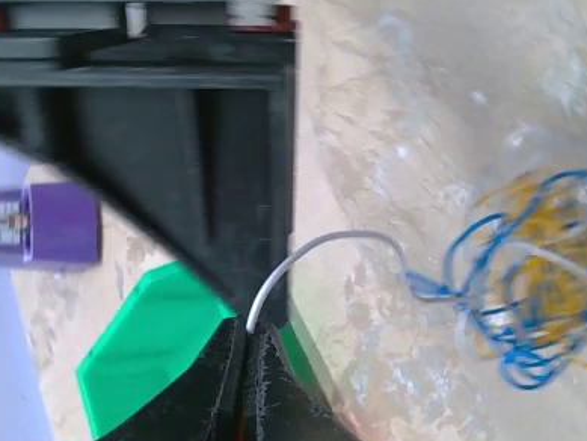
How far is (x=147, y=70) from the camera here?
13.3 centimetres

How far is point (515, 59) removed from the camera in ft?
0.991

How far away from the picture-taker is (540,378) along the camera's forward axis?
282 mm

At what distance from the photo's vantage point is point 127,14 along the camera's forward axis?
15.7 cm

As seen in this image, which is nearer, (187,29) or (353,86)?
(187,29)

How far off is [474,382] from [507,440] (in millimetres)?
32

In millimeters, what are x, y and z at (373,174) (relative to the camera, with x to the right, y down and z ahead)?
(49, -28, 364)

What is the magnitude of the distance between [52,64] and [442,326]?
0.252 meters

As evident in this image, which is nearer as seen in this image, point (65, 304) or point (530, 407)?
point (530, 407)

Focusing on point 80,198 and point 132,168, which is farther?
point 80,198

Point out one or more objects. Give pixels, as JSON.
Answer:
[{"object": "thin white cord", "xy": [320, 242]}]

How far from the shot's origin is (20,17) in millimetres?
156

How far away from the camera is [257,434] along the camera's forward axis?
0.080 meters

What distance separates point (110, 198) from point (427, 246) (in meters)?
0.218

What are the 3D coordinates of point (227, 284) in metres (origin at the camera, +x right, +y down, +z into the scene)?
(-0.019, 0.018, 0.169)

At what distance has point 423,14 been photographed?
0.344 m

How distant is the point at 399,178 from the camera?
350mm

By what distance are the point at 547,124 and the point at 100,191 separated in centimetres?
22.3
